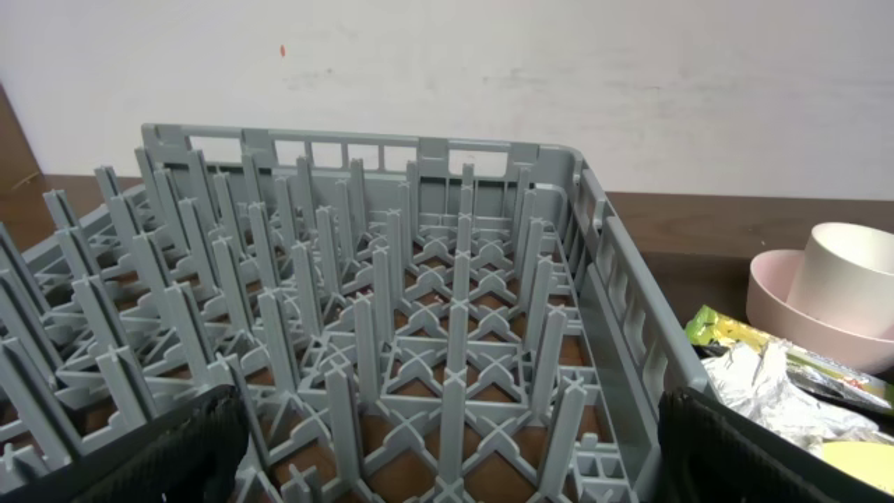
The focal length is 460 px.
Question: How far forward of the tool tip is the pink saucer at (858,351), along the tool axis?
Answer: Still 181mm.

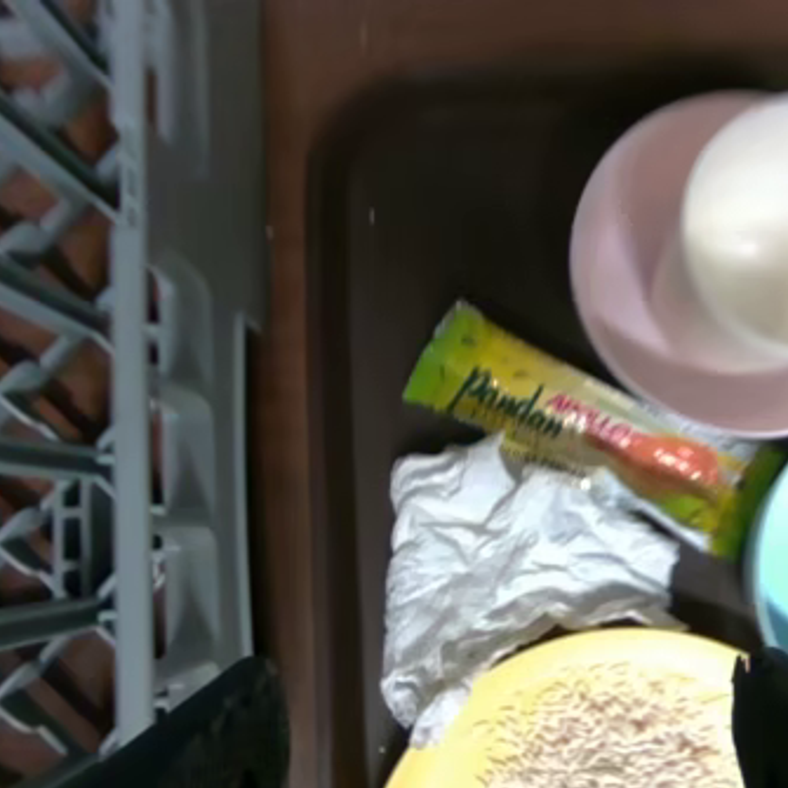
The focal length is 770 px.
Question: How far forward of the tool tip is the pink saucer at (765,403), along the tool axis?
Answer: Still 158mm.

